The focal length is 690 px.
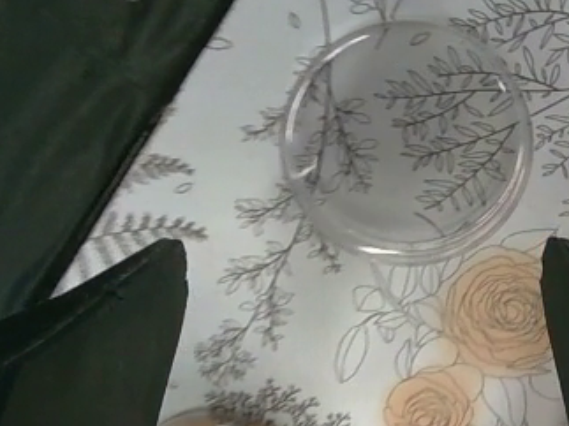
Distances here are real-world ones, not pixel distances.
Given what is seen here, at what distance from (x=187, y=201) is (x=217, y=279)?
0.025 m

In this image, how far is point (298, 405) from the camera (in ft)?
0.725

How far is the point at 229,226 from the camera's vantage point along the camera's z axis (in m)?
0.205

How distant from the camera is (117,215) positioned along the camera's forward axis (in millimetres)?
211

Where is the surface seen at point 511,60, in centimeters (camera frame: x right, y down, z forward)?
(6.0, -4.0, 17.4)

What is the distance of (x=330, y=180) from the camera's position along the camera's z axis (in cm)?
19.4

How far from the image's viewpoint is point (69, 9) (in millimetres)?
195

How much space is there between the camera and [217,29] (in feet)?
0.618

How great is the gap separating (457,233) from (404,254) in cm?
1.6

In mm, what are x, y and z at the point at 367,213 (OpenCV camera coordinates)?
(24, 0, 196)

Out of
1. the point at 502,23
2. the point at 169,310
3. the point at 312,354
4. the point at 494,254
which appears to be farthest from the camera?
the point at 312,354

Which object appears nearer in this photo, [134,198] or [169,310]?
[169,310]

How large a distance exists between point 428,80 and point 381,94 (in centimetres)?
1.3

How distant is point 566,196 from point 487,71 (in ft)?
0.136

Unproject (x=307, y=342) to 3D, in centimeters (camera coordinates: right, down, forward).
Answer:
(0.7, 3.9, 21.3)

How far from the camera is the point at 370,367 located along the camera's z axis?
0.212 metres

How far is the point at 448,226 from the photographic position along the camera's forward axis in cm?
19.2

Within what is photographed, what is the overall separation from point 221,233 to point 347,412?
0.069m

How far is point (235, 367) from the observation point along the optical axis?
8.69 inches

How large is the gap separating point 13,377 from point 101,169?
131 mm

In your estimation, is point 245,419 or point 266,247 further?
point 245,419

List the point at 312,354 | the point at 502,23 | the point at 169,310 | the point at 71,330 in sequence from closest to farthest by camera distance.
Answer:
the point at 71,330
the point at 169,310
the point at 502,23
the point at 312,354

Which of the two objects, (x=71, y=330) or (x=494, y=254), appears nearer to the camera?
(x=71, y=330)
